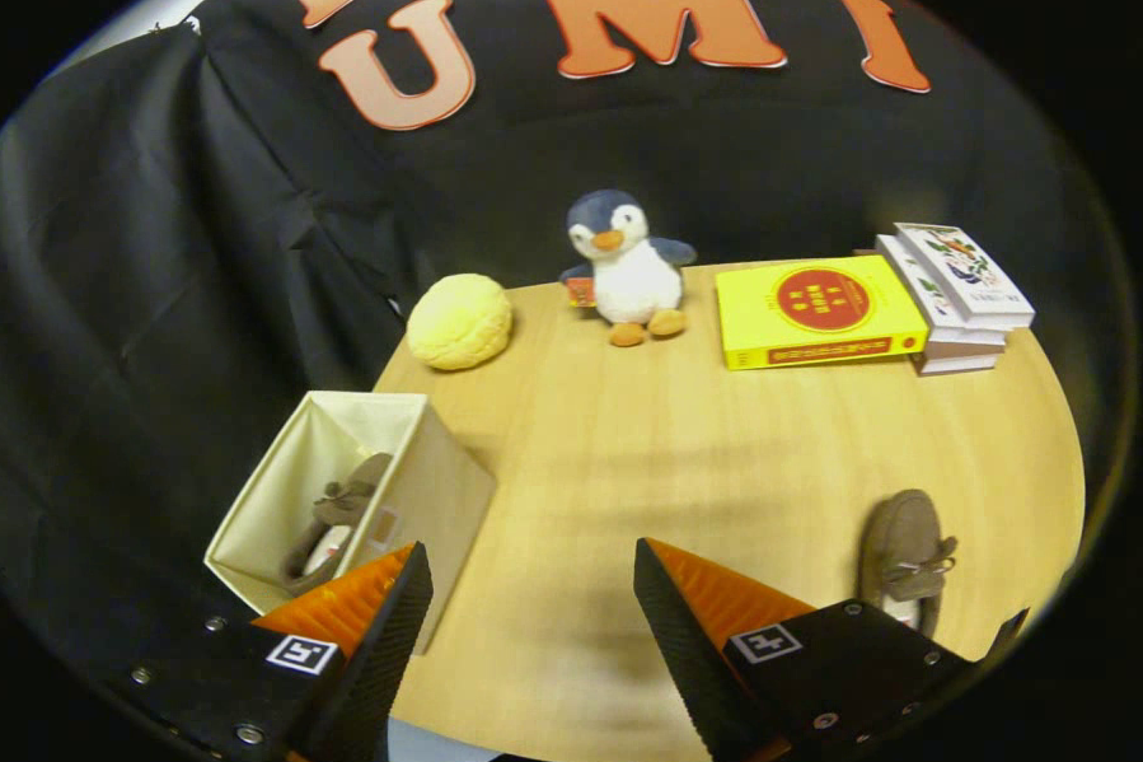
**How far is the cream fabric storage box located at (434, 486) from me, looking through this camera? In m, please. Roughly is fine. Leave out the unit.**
0.35

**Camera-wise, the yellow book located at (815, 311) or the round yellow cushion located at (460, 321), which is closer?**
yellow book

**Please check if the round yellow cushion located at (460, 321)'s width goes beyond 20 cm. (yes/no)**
no

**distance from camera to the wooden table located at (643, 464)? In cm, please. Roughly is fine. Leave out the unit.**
42

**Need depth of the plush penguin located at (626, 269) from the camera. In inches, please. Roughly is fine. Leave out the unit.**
20

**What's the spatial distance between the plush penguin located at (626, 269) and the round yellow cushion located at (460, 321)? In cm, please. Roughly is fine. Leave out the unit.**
24

